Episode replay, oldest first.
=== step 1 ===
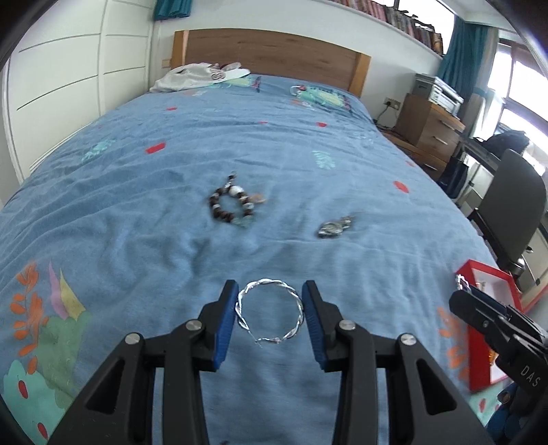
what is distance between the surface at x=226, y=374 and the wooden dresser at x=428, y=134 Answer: ~190.1 cm
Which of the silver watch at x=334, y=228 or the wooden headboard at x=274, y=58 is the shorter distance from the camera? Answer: The silver watch
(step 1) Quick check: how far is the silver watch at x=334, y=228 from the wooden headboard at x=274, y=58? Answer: ~159.4 cm
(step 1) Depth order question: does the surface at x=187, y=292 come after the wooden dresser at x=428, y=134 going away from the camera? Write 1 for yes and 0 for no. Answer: 0
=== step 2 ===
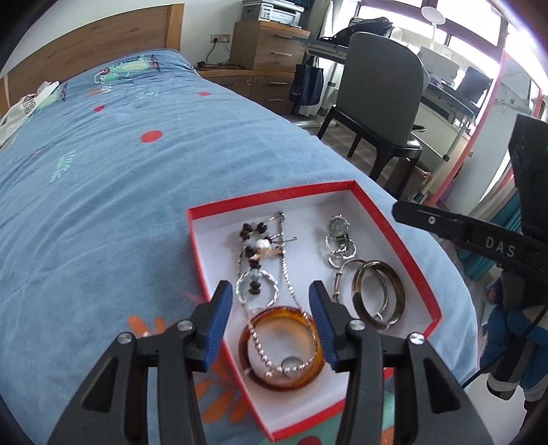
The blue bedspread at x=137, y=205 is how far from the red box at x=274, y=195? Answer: ~16.6 cm
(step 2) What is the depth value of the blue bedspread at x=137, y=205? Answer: ~21.7 cm
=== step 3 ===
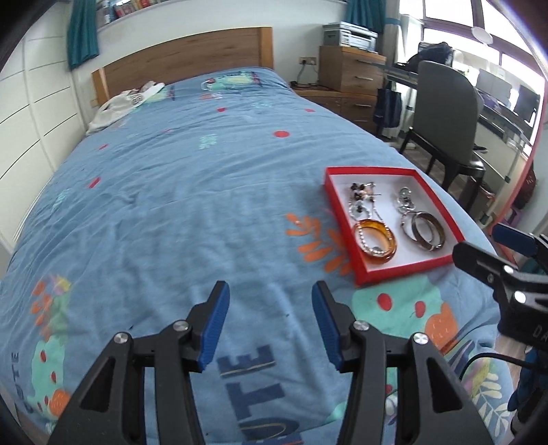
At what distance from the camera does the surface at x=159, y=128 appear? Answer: ~65.6 cm
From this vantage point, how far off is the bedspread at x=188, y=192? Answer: ~36.3 cm
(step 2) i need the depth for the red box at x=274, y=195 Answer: ~21.7 cm
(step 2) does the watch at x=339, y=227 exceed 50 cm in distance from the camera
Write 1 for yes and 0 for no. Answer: 0
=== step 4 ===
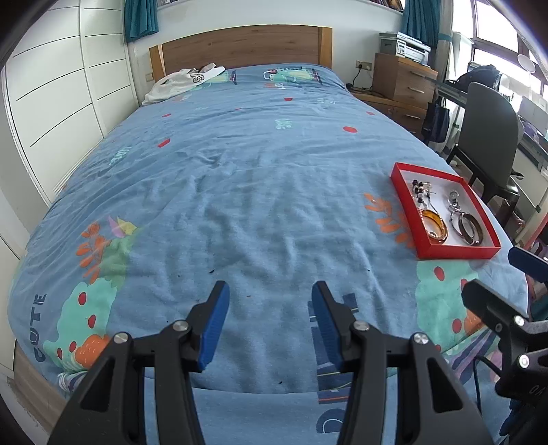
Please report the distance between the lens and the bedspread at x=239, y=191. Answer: ~35.1 cm
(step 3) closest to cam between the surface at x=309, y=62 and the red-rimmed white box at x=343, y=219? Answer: The red-rimmed white box at x=343, y=219
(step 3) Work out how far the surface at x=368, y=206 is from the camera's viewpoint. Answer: ~33.2 cm
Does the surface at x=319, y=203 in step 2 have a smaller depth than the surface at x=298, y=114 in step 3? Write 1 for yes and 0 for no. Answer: 1
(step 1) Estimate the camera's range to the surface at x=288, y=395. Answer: ~12.7 cm
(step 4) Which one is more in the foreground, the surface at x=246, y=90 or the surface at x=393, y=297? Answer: The surface at x=393, y=297
